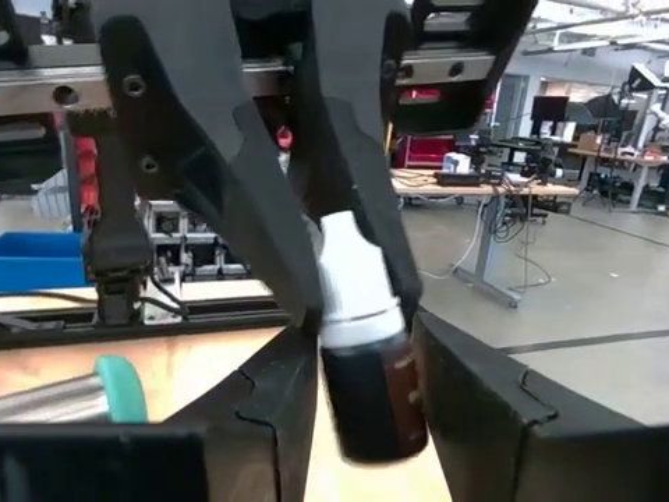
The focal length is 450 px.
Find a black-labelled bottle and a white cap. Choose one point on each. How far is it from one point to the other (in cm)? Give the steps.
Black-labelled bottle: pixel (365, 340), depth ≈ 8.7 cm
White cap: pixel (363, 313), depth ≈ 8.8 cm
Gap across the image ≈ 0.5 cm
Depth gap = 8.8 - 8.7 = 0.1 cm
Straight-line distance = √(gap across the image² + depth gap²) = √(0.5² + 0.1²) = 0.5 cm
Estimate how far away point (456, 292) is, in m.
3.04
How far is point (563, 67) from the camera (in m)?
5.22
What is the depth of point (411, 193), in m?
2.37
